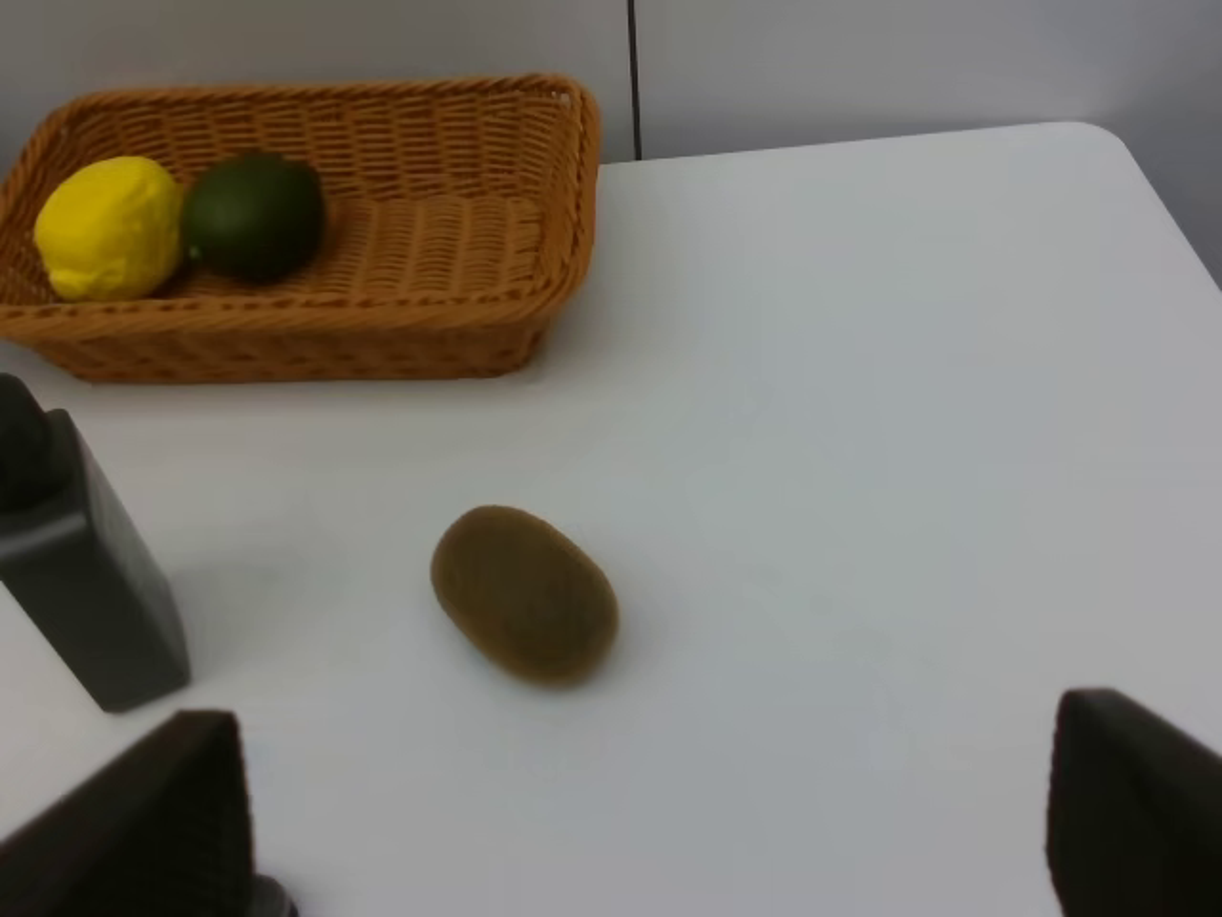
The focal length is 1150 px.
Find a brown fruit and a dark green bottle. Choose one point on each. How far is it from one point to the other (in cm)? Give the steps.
Brown fruit: pixel (526, 595), depth ~ 42.6 cm
Dark green bottle: pixel (77, 562), depth ~ 38.1 cm
Difference in the image plane ~ 14.5 cm
Depth difference = 42.6 - 38.1 = 4.5 cm
Straight-line distance = sqrt(difference in the image plane**2 + depth difference**2) = sqrt(14.5**2 + 4.5**2) = 15.2 cm
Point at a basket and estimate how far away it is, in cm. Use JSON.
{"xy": [422, 251], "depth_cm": 64.1}
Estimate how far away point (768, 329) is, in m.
0.581
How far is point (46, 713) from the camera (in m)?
0.449
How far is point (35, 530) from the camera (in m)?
0.370
